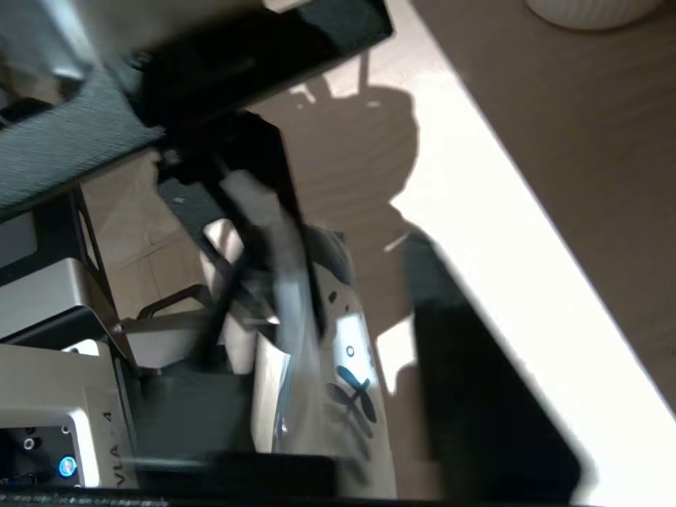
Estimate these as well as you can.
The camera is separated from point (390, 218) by 28.3 cm.
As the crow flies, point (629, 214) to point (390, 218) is 12.7 cm.
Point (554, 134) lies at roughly 28.1 cm from the camera.
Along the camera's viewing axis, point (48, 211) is 45.5 cm out.
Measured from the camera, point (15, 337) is 40.4 cm away.
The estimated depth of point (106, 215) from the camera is 131.6 cm.
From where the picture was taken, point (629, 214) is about 25.8 cm away.
